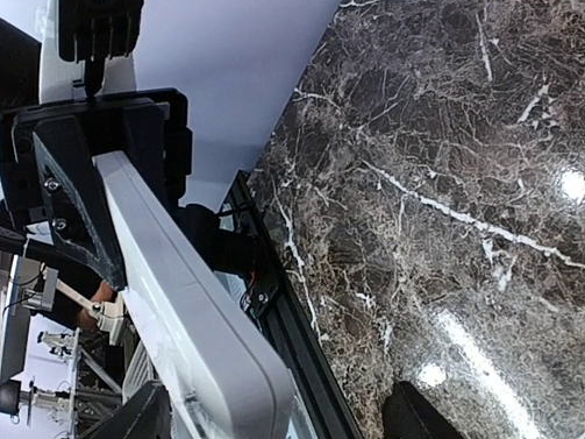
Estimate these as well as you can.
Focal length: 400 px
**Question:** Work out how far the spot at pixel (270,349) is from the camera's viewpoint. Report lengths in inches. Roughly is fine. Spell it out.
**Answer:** three inches

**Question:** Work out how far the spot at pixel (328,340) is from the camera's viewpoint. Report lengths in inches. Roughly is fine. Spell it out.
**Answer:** sixteen inches

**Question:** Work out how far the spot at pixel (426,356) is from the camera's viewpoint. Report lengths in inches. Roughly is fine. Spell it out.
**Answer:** twelve inches

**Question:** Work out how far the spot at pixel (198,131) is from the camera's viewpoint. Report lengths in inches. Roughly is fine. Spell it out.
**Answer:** twenty-seven inches

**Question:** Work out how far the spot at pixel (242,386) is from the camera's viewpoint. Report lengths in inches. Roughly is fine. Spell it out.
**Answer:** three inches

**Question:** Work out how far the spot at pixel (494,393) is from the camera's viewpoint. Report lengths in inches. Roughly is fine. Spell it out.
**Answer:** ten inches

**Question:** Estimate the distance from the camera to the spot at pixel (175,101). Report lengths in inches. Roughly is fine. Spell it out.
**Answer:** eight inches

